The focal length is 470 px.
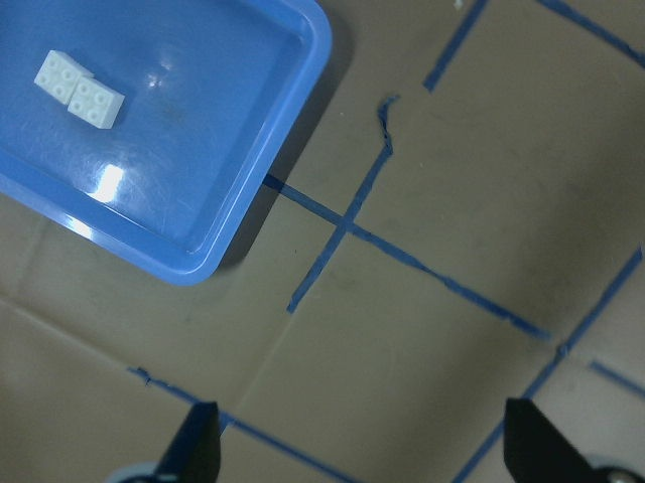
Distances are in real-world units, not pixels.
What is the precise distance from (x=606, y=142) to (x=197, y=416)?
1.298 feet

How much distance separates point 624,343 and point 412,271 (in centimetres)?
20.6

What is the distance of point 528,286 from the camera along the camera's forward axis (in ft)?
1.387

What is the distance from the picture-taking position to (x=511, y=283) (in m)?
0.423

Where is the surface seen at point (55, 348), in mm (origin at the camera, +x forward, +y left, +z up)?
(479, 275, -110)

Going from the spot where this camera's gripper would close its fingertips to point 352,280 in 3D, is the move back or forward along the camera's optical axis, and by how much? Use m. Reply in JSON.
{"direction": "forward", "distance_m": 0.275}

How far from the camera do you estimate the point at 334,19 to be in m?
0.384

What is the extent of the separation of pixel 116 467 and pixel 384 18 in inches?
20.62

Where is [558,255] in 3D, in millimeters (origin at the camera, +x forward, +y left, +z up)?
(414, -207, -12)

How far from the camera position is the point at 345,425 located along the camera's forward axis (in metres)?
0.472

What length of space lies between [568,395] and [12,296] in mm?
554

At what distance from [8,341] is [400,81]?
1.526 ft

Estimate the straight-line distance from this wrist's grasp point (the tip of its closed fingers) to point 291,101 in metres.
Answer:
0.274

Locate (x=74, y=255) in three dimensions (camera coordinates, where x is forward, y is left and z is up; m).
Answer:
(0.453, 0.242, -0.013)

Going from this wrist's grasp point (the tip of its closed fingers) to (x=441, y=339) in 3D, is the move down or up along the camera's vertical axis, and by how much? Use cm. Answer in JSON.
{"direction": "down", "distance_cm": 3.5}

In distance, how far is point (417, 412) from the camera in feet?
1.514

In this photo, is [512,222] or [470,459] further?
[470,459]

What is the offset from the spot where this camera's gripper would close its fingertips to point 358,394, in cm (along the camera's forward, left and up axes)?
(30.2, -2.1, -9.4)

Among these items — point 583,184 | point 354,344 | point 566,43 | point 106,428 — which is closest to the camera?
point 566,43

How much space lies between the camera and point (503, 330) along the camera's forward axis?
0.435m

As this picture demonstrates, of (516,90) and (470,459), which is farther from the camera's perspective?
(470,459)

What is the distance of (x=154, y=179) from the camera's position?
42.8 centimetres

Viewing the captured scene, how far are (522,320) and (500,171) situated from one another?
0.140 metres

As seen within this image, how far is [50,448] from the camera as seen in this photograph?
50.9 centimetres

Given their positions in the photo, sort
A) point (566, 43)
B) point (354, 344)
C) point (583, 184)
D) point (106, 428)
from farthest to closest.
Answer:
point (106, 428) > point (354, 344) > point (583, 184) > point (566, 43)

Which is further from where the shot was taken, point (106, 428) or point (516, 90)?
point (106, 428)

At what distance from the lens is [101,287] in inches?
18.04
